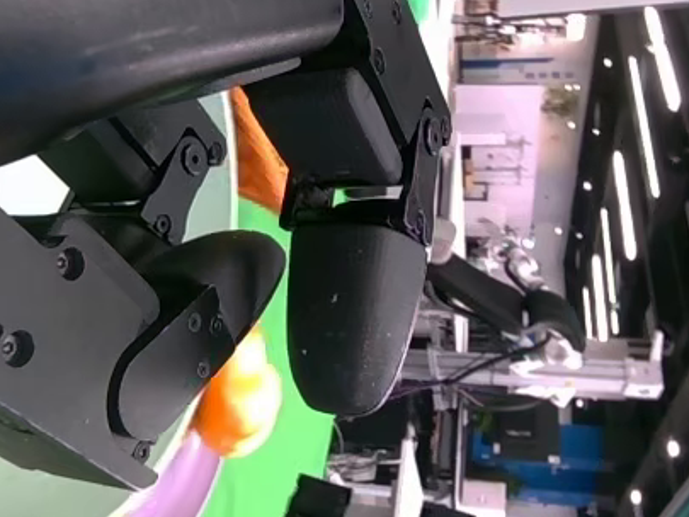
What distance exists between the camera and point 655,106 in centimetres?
565.6

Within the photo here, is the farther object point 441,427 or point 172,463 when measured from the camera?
point 441,427

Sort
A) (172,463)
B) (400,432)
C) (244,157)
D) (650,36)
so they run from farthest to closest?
(650,36) → (400,432) → (172,463) → (244,157)

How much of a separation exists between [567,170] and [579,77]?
84.2 cm

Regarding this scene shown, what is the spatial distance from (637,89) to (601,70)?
350mm

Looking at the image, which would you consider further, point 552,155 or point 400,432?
point 552,155

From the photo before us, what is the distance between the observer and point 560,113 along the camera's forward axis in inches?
229.84

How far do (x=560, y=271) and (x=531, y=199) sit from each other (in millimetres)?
741

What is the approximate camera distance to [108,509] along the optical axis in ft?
0.681

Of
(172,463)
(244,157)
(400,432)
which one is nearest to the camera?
(244,157)

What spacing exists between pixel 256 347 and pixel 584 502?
647.8cm

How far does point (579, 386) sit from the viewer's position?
263.2 centimetres

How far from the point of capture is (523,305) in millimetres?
2132

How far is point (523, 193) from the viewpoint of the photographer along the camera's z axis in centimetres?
613.7

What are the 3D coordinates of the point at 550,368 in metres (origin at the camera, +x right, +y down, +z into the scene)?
(0.808, 0.427, 2.631)

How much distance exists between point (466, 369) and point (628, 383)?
0.623 metres

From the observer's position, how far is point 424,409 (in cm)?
322.5

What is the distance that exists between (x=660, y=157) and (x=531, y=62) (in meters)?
1.425

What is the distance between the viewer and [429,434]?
331.8 centimetres

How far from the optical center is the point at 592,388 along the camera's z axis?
2.632 meters

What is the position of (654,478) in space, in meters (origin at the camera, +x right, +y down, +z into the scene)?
(2.777, 1.970, 6.011)

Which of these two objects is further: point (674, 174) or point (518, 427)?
point (674, 174)

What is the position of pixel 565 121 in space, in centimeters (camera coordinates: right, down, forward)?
(197.8, -122.8, 585.4)
